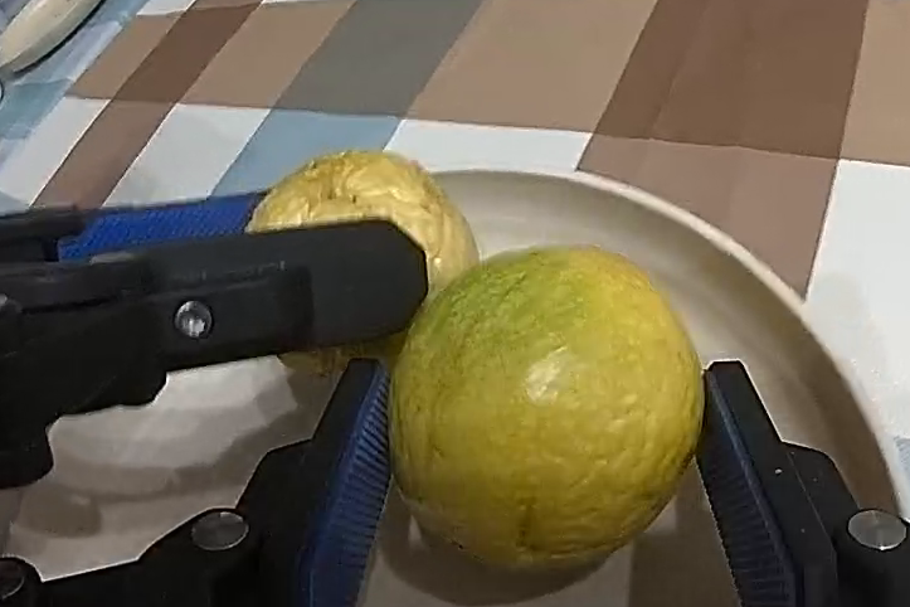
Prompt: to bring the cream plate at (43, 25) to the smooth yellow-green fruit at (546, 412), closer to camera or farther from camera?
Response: closer

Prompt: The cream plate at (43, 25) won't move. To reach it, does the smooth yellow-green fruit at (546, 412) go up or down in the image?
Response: up

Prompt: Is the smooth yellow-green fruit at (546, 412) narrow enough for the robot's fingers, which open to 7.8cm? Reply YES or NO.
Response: YES

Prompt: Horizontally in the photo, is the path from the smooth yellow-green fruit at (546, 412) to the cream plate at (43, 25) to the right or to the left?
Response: left

